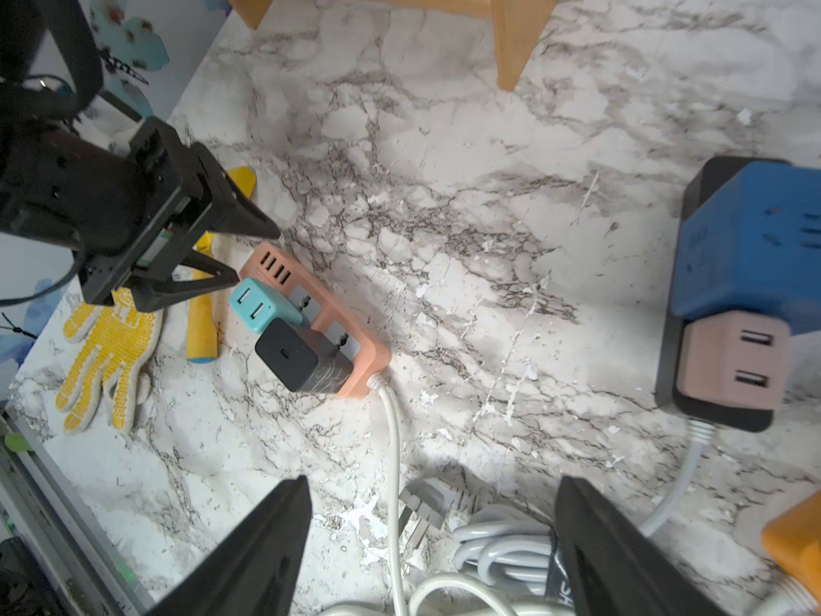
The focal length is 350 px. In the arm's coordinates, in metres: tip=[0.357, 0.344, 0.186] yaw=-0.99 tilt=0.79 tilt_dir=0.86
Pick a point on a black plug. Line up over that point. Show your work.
Black plug: at (301, 357)
Where the gripper would land: (487, 448)
Error right in the image ≈ -0.107 m
Error up in the image ≈ 0.055 m
Image right, in the arm's axes = (cos(yaw), sin(yaw)) = (cos(-0.99), sin(-0.99)) = (0.549, -0.836)
Image up, in the arm's axes = (-sin(yaw), cos(yaw)) = (0.836, 0.549)
Move = error right · image right + error up · image up = -0.107 · (0.549, -0.836) + 0.055 · (0.836, 0.549) = (-0.013, 0.120) m
Target = tip + move = (0.357, 0.344) + (-0.013, 0.120) = (0.344, 0.464) m
Distance to move = √((-0.013)² + 0.120²) = 0.121 m
Lined up to begin with (within 0.02 m)? 0.121 ≥ 0.02, so no
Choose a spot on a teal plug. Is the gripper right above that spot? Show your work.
Teal plug: at (261, 306)
Where the gripper would land: (487, 448)
Error right in the image ≈ -0.145 m
Error up in the image ≈ 0.089 m
Image right, in the arm's axes = (cos(yaw), sin(yaw)) = (cos(-0.99), sin(-0.99)) = (0.549, -0.836)
Image up, in the arm's axes = (-sin(yaw), cos(yaw)) = (0.836, 0.549)
Move = error right · image right + error up · image up = -0.145 · (0.549, -0.836) + 0.089 · (0.836, 0.549) = (-0.005, 0.170) m
Target = tip + move = (0.357, 0.344) + (-0.005, 0.170) = (0.352, 0.514) m
Distance to move = √((-0.005)² + 0.170²) = 0.170 m
Lined up (within 0.02 m)? 0.170 ≥ 0.02, so no
